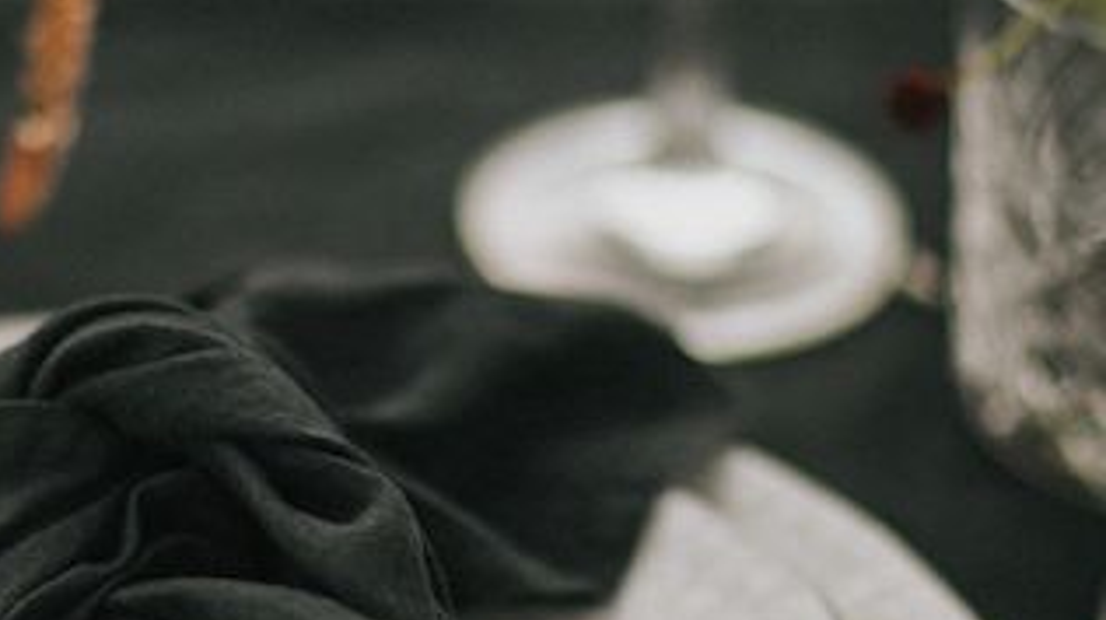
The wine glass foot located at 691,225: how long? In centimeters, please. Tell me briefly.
At its longest, the wine glass foot located at 691,225 measures roughly 8.8 centimeters.
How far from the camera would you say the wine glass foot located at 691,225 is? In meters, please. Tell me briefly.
The depth of the wine glass foot located at 691,225 is 1.034 meters.
